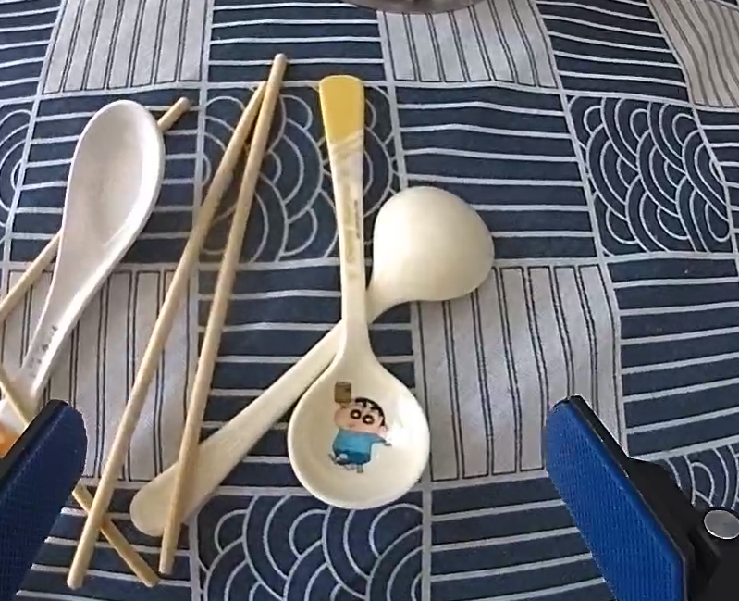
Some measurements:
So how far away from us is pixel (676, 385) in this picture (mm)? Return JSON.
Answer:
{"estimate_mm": 193}
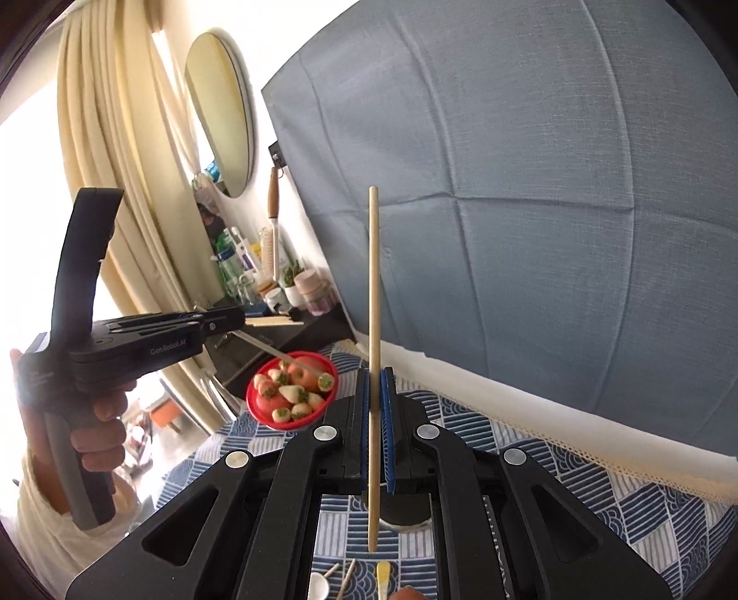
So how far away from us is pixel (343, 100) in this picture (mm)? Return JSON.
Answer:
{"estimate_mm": 333}
